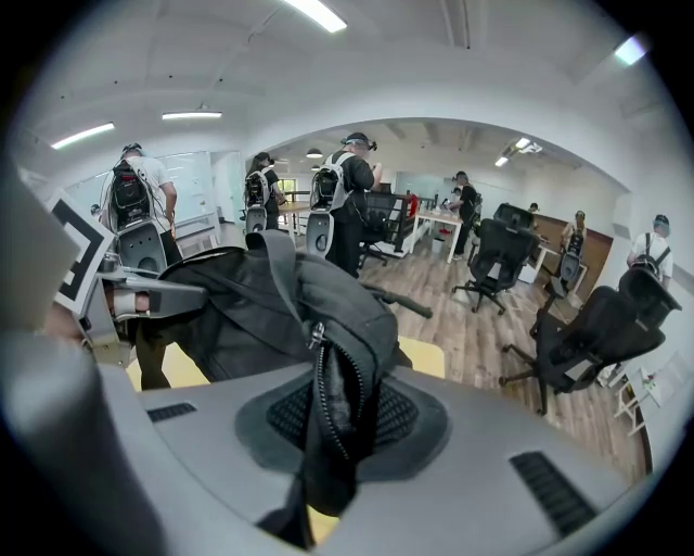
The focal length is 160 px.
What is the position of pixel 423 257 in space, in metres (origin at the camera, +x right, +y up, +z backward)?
(1.375, 0.400, -2.863)

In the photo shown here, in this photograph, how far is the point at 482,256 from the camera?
4.544 feet

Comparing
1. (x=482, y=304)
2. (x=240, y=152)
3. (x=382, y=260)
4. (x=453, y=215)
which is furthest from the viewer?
(x=240, y=152)

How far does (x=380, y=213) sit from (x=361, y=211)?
90.9 centimetres

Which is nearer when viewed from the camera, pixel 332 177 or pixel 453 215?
pixel 332 177

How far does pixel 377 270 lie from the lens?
2.323 meters

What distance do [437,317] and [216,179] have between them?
6944 mm

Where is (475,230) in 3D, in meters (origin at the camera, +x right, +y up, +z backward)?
(2.606, 1.006, -2.815)

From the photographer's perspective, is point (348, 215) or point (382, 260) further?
point (382, 260)

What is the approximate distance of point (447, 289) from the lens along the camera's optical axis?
6.466 ft

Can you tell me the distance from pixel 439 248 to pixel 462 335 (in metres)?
2.397

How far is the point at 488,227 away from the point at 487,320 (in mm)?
997

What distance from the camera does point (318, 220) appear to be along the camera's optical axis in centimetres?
146.6

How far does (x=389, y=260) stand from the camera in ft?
8.780

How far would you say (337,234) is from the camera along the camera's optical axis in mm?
1571

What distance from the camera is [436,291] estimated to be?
75.64 inches

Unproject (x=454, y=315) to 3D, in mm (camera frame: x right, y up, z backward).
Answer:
(1119, -380, -1539)

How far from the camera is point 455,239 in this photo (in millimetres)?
2526

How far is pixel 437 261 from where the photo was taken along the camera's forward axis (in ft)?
9.152

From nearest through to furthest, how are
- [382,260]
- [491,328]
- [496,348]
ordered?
[496,348]
[491,328]
[382,260]

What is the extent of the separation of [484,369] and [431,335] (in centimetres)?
54.2

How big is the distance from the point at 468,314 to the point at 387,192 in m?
1.945

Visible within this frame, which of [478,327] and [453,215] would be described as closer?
[478,327]
